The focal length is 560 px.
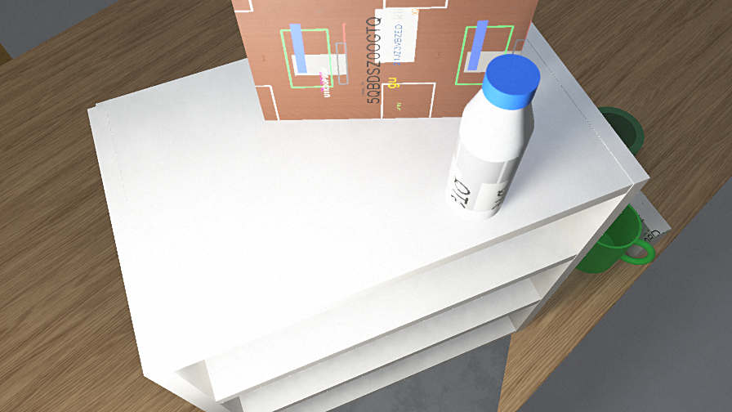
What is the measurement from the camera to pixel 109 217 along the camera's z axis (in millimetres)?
905

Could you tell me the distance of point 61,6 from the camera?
2317 millimetres

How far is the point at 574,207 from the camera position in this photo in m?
0.43

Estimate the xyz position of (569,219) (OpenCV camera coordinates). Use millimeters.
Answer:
(198, 13, 549)

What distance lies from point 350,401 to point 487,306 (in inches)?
9.22

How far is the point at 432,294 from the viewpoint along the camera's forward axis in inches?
21.15

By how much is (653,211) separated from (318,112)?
577 millimetres

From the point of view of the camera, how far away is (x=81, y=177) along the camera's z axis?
0.94 metres

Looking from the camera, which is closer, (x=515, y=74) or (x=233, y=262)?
(x=515, y=74)

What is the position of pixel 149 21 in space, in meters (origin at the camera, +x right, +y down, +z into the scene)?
(-0.428, -0.364, 1.111)

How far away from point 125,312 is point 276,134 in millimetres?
510

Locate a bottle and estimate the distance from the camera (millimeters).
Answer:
(493, 138), 334 millimeters

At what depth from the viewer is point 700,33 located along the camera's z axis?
42.55 inches

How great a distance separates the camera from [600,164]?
0.45 metres

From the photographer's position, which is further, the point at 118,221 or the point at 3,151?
the point at 3,151

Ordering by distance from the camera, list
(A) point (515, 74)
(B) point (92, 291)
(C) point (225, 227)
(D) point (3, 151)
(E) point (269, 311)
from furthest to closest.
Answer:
(D) point (3, 151) → (B) point (92, 291) → (C) point (225, 227) → (E) point (269, 311) → (A) point (515, 74)

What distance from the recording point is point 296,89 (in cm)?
43.4

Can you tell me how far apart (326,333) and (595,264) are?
47.9 centimetres
